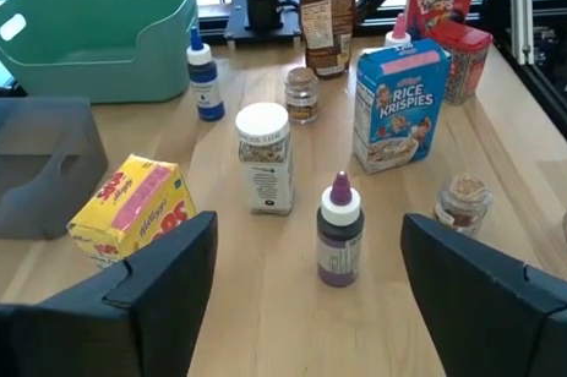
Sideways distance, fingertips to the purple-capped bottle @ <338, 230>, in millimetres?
Right 37 mm.
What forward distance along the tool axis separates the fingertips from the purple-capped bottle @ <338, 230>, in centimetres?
15.5 cm.
